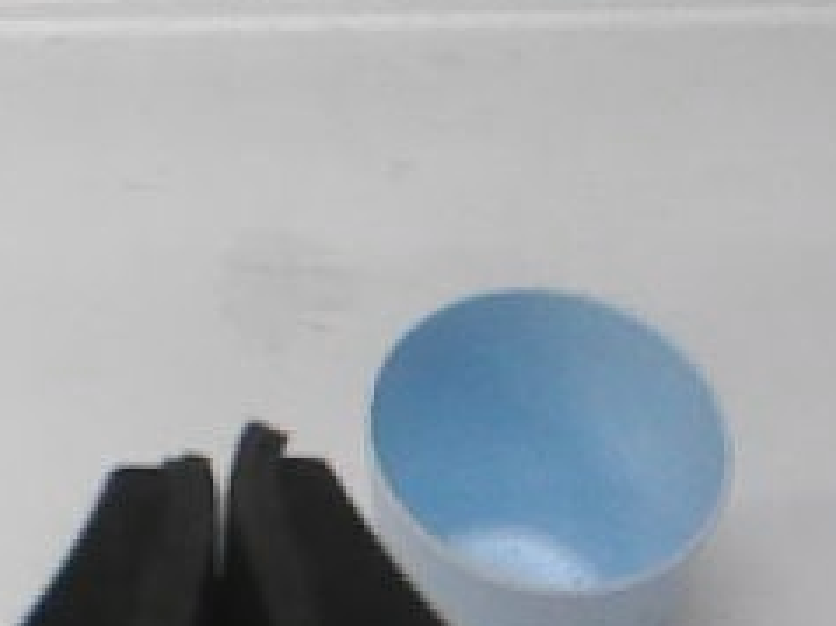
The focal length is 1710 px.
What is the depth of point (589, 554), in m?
0.420
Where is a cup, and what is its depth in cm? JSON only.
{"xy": [550, 449], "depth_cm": 40.9}
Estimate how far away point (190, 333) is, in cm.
47.9
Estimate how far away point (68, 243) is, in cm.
50.3
